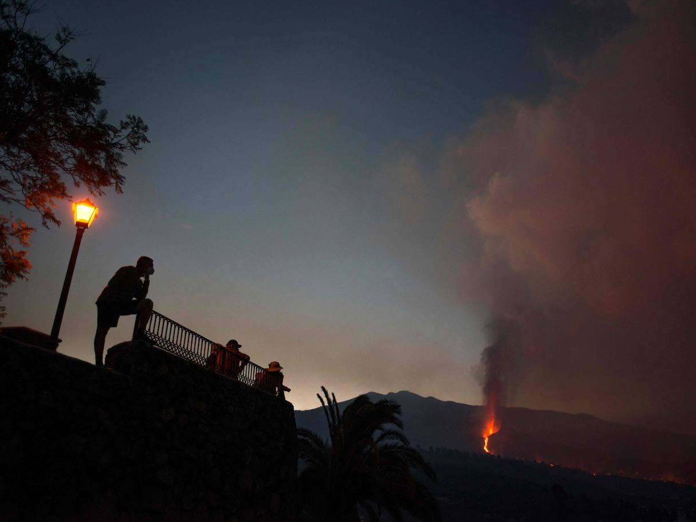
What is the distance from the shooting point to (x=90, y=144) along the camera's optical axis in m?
11.6

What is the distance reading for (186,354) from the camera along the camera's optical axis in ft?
38.2

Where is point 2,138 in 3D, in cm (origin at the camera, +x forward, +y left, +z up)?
(1044, 796, 281)

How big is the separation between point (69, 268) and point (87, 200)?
170cm

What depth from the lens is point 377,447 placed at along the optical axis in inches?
754

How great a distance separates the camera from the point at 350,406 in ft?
67.4

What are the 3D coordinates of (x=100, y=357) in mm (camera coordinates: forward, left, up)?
(9975, 5485, -2133)

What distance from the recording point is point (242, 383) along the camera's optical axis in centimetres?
1401

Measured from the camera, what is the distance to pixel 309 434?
20.7 metres

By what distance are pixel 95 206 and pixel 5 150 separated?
262 centimetres

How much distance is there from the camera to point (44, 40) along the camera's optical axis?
1089 cm

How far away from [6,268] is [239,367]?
22.0 feet

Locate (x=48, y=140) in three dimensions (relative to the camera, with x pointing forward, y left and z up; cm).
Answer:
(1120, 742, 297)

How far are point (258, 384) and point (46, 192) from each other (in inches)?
333

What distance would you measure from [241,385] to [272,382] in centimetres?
258

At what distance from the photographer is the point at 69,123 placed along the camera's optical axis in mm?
11365

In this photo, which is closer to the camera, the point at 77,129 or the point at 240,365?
the point at 77,129

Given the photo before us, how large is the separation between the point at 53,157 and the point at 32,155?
43 centimetres

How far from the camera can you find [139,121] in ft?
40.3
